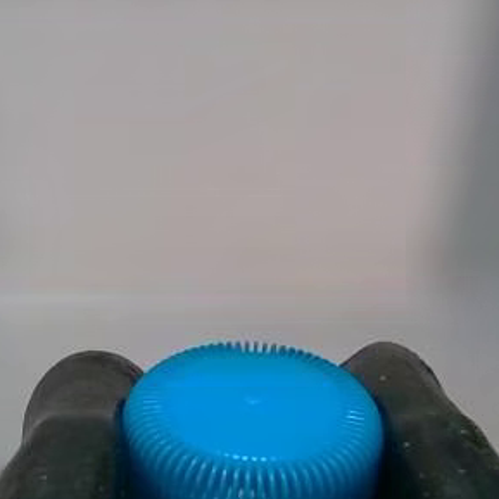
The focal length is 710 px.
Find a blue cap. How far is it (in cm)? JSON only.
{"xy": [251, 437], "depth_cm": 7.3}
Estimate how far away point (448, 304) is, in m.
0.188
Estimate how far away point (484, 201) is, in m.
0.181
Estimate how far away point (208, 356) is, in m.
0.087
